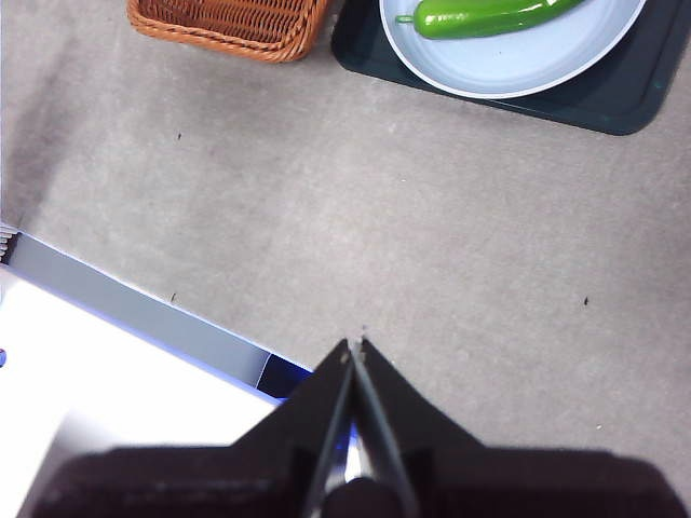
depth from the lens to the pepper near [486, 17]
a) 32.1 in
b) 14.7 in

b

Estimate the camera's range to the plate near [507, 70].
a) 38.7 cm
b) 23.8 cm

a

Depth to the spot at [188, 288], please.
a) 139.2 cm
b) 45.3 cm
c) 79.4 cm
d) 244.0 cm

b

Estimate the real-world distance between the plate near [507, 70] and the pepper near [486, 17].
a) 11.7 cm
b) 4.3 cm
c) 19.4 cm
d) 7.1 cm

b

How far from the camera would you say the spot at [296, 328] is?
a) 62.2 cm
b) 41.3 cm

b

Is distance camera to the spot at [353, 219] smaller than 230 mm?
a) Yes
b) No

b

